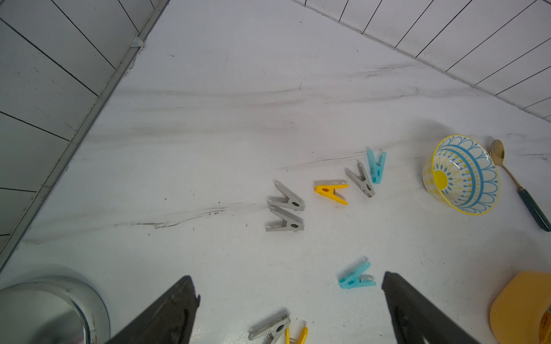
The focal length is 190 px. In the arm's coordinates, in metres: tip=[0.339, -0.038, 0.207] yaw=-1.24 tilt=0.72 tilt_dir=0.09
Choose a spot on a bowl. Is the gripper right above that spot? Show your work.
Bowl: pixel (460, 171)
Spot straight below the gripper: (256, 241)
Gap right in the picture ≈ 0.355 m
Gap up in the picture ≈ 0.104 m
Picture right, in the arm's axes = (cos(yaw), sin(yaw)) = (cos(-1.24), sin(-1.24)) = (0.325, -0.946)
Picture up, in the arm's axes = (-sin(yaw), cos(yaw)) = (0.946, 0.325)
Move = gap right · picture right + gap up · picture up = 0.355 · (0.325, -0.946) + 0.104 · (0.946, 0.325) = (0.214, -0.302) m
New position = tip + move = (0.339, -0.038) + (0.214, -0.302) = (0.553, -0.340) m
Length of the move = √(0.214² + (-0.302)²) = 0.370 m
Lined up (within 0.02 m)? 0.370 ≥ 0.02, so no
